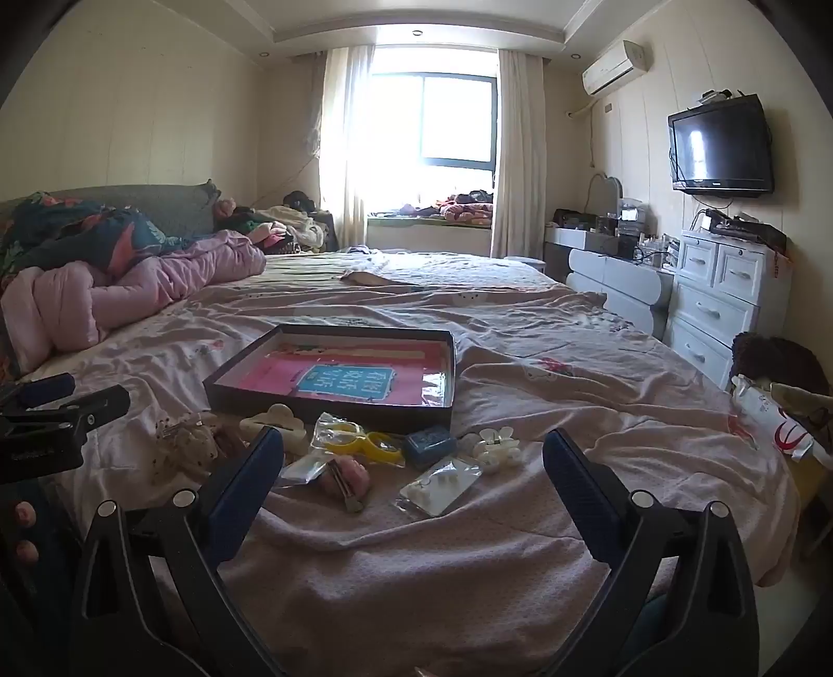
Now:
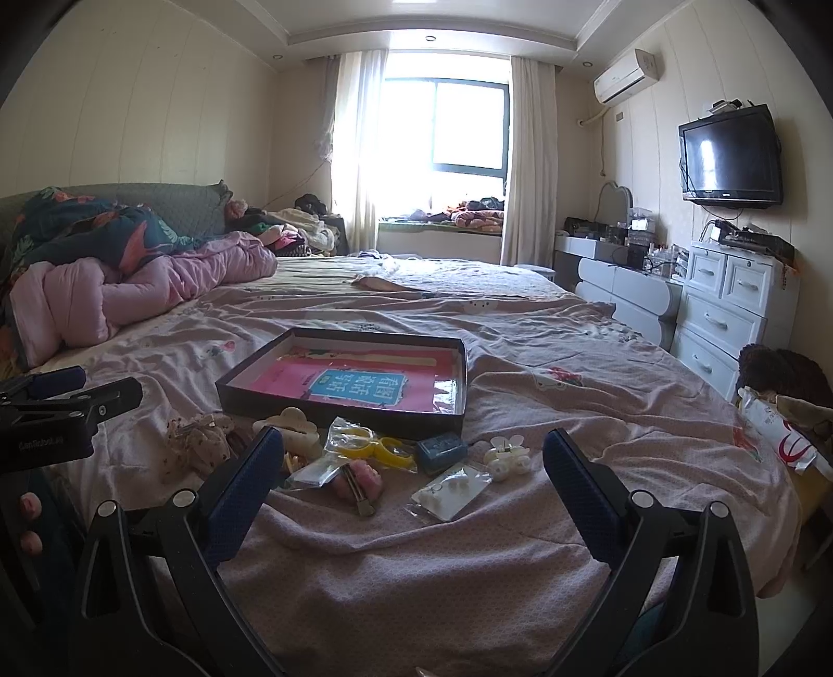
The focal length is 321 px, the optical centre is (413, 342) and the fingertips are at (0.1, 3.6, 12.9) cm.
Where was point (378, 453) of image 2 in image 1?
[365, 448]
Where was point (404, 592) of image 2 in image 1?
[393, 589]
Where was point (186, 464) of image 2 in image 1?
[174, 464]
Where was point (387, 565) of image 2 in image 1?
[375, 562]
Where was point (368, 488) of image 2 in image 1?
[356, 484]
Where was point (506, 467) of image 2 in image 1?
[496, 460]
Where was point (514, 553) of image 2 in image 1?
[505, 548]
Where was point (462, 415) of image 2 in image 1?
[450, 408]
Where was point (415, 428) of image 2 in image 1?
[403, 422]
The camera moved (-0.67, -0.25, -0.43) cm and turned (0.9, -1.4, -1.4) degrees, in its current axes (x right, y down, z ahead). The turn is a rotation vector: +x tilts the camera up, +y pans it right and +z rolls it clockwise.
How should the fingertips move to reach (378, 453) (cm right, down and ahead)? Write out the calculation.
In image 1: (365, 448)
Lens distortion: small
Without the rotation = (365, 448) rotated by (-0.9, 1.4, 1.4) degrees = (370, 452)
Disparity in x = 370 - 378 = -8 px, too small to triangulate
Depth by eye ≈ 26.7 cm
Right of the camera ≈ -3.0 cm
Down from the camera ≈ 9.7 cm
From the fingertips = (right, down, depth) - fingertips = (-3.0, 9.7, 26.7) - (0.1, 3.6, 12.9) = (-3.1, 6.1, 13.8) cm
Is that point where the fingertips would close? no
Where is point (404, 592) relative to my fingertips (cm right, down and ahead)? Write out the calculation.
In image 1: (393, 589)
Lens distortion: too large to triangulate
Depth by eye ≈ 15.2 cm
Right of the camera ≈ -0.5 cm
Down from the camera ≈ 15.3 cm
From the fingertips = (right, down, depth) - fingertips = (-0.5, 15.3, 15.2) - (0.1, 3.6, 12.9) = (-0.6, 11.7, 2.3) cm
Is that point where the fingertips would close? no
